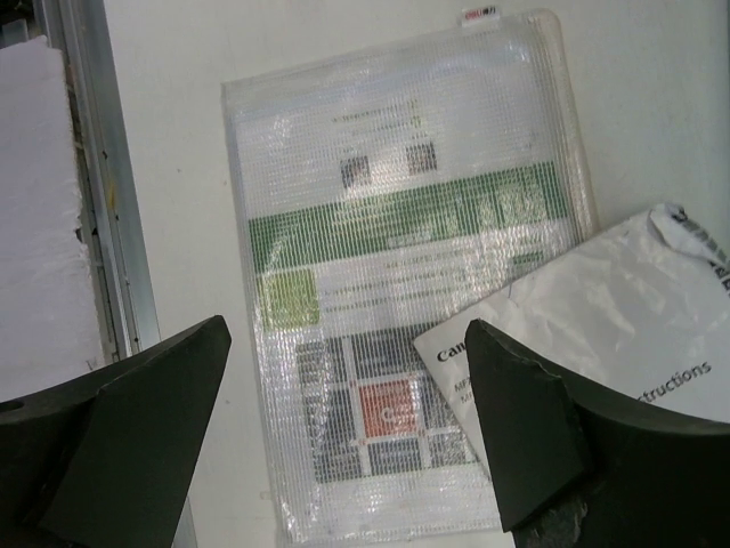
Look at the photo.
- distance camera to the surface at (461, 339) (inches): 11.0
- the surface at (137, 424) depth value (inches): 3.6
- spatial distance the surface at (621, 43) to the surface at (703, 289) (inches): 6.6
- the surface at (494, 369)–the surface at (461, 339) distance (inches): 6.3
